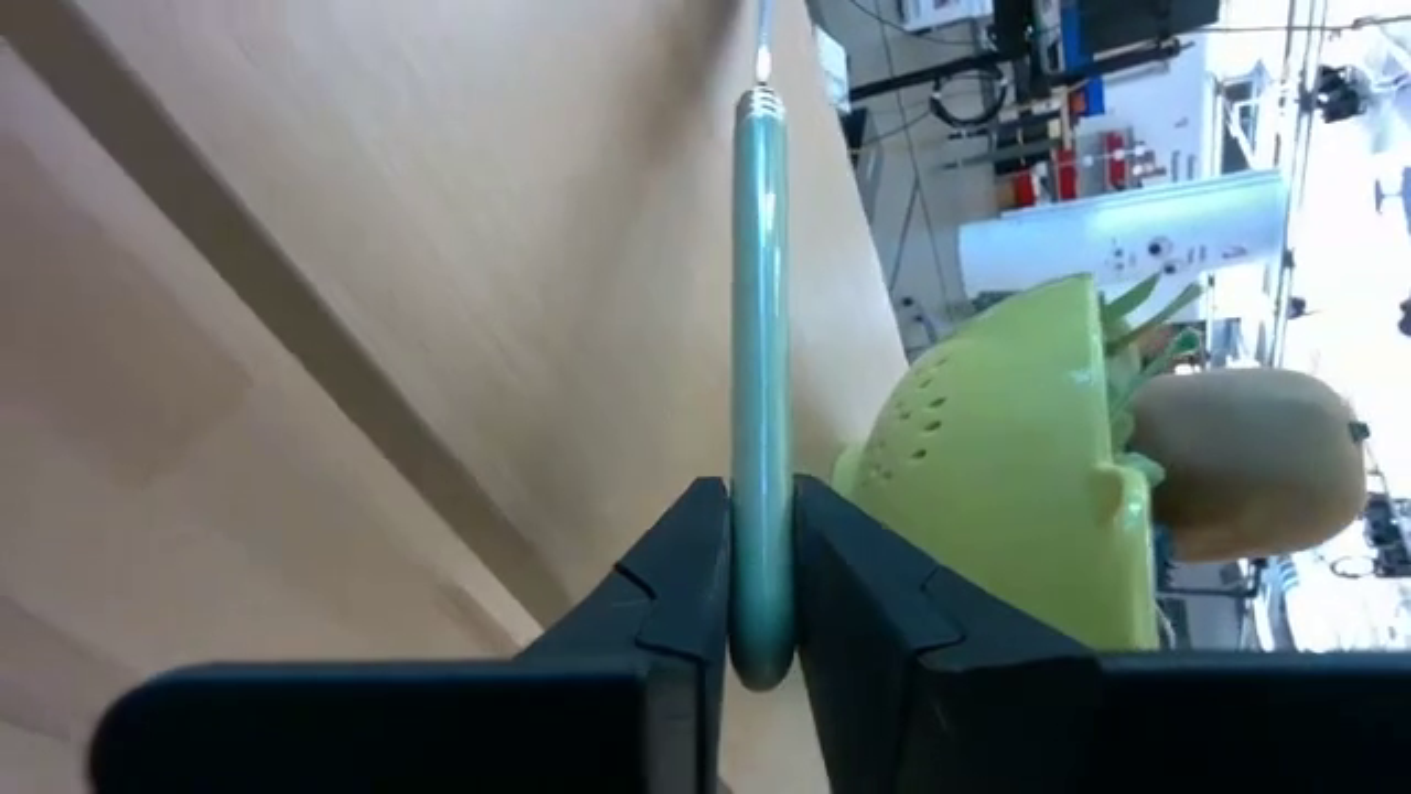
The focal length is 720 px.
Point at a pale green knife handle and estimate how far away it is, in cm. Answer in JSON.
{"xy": [763, 329], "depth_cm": 10.3}
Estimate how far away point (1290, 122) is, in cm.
404.5
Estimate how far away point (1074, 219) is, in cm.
435.3
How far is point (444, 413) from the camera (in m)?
0.09
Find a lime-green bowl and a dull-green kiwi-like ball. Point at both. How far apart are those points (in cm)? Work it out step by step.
Lime-green bowl: at (1004, 473), depth ≈ 12.0 cm
Dull-green kiwi-like ball: at (1244, 455), depth ≈ 16.6 cm
Gap across the image ≈ 7.6 cm
Depth gap = 16.6 - 12.0 = 4.6 cm
Distance = √(gap across the image² + depth gap²) = √(7.6² + 4.6²) = 8.9 cm
